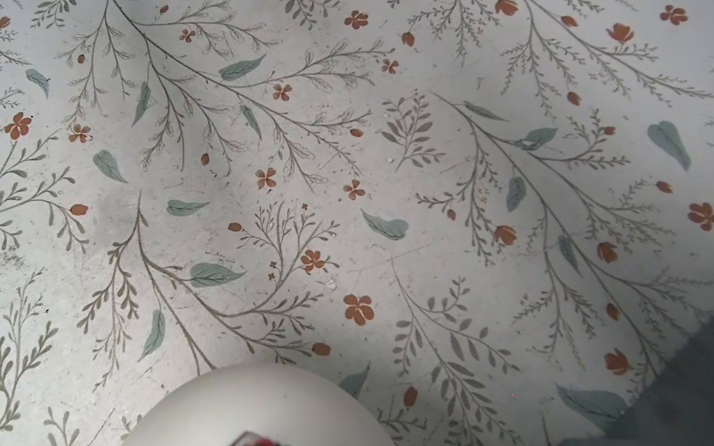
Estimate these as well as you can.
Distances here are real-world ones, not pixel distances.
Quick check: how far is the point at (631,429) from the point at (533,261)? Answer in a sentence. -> The point at (631,429) and the point at (533,261) sit about 8.3 cm from each other.
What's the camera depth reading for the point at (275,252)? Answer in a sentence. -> The point at (275,252) appears at a camera distance of 26.3 cm.
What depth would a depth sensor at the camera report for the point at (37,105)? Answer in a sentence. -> The camera sees the point at (37,105) at a depth of 28.4 cm.
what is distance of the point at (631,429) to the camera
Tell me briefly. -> The depth of the point at (631,429) is 24.2 cm.
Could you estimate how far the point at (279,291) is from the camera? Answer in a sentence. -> The range from the camera to the point at (279,291) is 25.5 cm.
